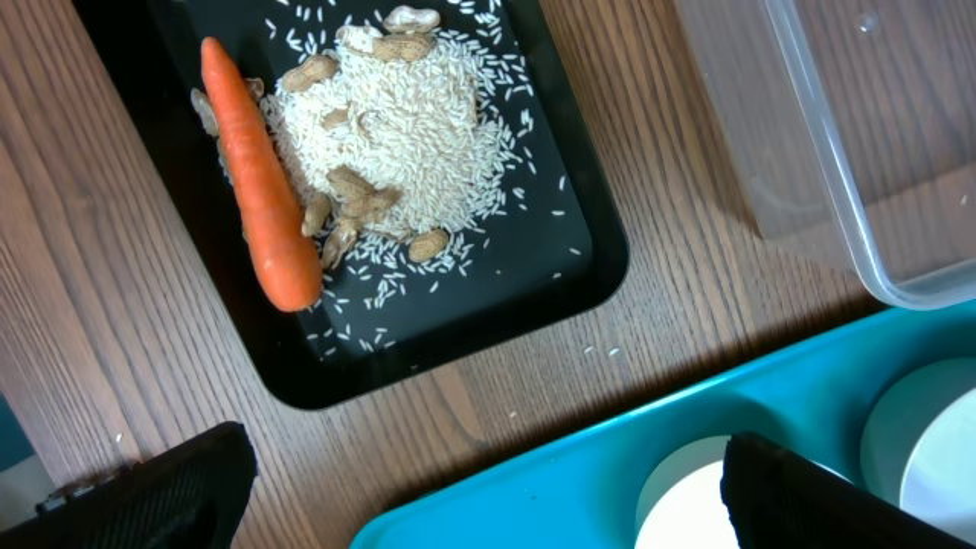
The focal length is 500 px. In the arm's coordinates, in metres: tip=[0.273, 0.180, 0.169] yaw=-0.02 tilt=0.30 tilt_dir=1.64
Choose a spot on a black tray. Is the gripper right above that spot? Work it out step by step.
Black tray: at (490, 305)
Spot straight below the gripper: (495, 289)
Error right in the picture ≈ -0.003 m
Error up in the picture ≈ -0.009 m
Picture right, in the arm's axes = (cos(yaw), sin(yaw)) = (cos(-0.02), sin(-0.02)) = (1.000, -0.020)
Picture up, in the arm's axes = (-sin(yaw), cos(yaw)) = (0.020, 1.000)
Move = error right × picture right + error up × picture up = -0.003 × (1.000, -0.020) + (-0.009) × (0.020, 1.000) = (-0.003, -0.009) m
Target = tip + move = (0.273, 0.180) + (-0.003, -0.009) = (0.270, 0.171) m
Length of the move = √((-0.003)² + (-0.009)²) = 0.009 m
Lined up (within 0.02 m)? 0.009 < 0.02, so yes
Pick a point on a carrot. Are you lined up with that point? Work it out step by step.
Carrot: at (282, 250)
Spot straight below the gripper: (495, 289)
Error right in the picture ≈ -0.103 m
Error up in the picture ≈ 0.022 m
Picture right, in the arm's axes = (cos(yaw), sin(yaw)) = (cos(-0.02), sin(-0.02)) = (1.000, -0.020)
Picture up, in the arm's axes = (-sin(yaw), cos(yaw)) = (0.020, 1.000)
Move = error right × picture right + error up × picture up = -0.103 × (1.000, -0.020) + 0.022 × (0.020, 1.000) = (-0.103, 0.024) m
Target = tip + move = (0.273, 0.180) + (-0.103, 0.024) = (0.170, 0.204) m
Length of the move = √((-0.103)² + 0.024²) = 0.106 m
Lined up (within 0.02 m)? 0.106 ≥ 0.02, so no
